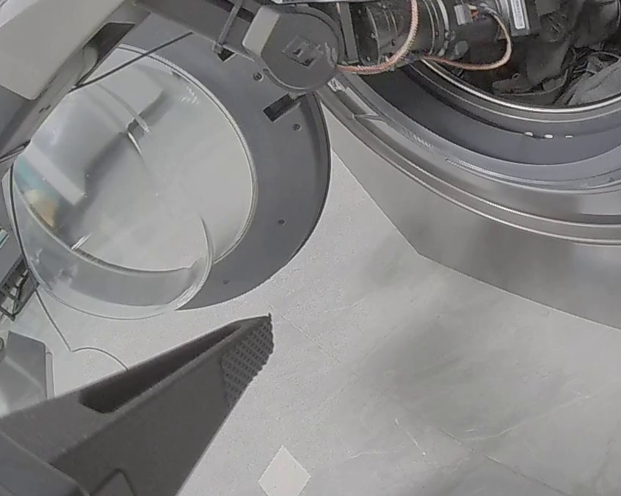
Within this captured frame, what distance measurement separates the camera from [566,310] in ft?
1.550

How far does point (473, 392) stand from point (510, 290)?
16.6 centimetres

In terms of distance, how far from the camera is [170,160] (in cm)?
41.2

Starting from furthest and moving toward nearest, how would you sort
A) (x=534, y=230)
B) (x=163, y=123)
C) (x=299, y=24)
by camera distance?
(x=163, y=123), (x=534, y=230), (x=299, y=24)

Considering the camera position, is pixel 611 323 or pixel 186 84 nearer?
pixel 186 84

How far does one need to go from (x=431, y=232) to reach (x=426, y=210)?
6.9 centimetres

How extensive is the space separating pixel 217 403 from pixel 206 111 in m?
0.337

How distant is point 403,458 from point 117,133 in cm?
55.0

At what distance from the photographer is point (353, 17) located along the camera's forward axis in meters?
0.234

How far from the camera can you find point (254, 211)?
1.505 feet

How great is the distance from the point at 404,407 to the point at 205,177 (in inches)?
17.10

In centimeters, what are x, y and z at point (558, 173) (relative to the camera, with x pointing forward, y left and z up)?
(25.1, -19.1, 5.0)

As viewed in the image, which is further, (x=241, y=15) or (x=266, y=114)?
(x=266, y=114)

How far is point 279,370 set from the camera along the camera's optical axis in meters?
0.798

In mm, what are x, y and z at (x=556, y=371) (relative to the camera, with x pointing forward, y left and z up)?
(453, -312, -189)

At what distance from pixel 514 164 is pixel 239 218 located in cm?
31.2

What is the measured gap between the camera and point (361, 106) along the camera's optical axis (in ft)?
1.256

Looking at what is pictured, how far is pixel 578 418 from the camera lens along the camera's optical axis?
405 mm

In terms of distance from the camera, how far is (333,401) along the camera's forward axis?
67.4 cm

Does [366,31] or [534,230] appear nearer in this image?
[366,31]

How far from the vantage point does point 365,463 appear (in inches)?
22.69

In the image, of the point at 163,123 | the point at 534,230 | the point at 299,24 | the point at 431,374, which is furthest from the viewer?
the point at 431,374

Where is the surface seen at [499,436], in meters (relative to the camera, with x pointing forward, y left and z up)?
(0.466, -0.227, -0.268)
